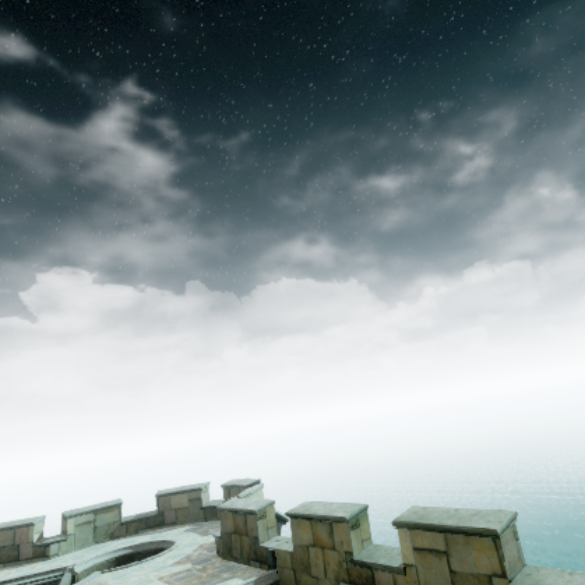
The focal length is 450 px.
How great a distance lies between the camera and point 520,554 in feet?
23.0

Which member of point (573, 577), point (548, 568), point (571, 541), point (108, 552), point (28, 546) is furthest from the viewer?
point (571, 541)

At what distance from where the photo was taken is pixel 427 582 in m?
7.94

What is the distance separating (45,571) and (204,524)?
580cm

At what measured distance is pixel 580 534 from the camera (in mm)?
74412

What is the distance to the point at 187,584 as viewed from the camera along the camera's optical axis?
12592 mm

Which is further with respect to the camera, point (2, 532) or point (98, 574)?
point (2, 532)

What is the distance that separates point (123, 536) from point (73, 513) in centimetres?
239

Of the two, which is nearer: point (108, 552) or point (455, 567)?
point (455, 567)

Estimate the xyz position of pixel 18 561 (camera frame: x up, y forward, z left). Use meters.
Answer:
(-10.68, 19.82, 10.44)

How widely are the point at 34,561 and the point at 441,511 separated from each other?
18316 mm

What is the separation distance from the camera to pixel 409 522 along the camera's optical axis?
27.1ft

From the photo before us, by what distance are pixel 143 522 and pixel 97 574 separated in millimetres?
6308

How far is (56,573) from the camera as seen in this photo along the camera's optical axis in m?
17.2

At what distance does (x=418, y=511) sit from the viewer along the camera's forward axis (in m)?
8.61

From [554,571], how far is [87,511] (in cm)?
1970

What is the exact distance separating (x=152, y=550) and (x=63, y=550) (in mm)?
4040

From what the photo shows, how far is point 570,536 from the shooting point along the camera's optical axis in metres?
74.3

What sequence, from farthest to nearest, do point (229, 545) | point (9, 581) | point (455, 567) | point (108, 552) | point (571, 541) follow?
point (571, 541) → point (108, 552) → point (9, 581) → point (229, 545) → point (455, 567)

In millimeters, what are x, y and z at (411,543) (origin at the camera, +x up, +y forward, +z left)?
(-4724, 8289, -2313)

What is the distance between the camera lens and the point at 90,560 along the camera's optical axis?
18.0 meters

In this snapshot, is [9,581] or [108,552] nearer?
[9,581]

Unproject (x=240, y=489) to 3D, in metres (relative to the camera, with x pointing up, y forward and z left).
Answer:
(-8.36, 19.68, 1.89)
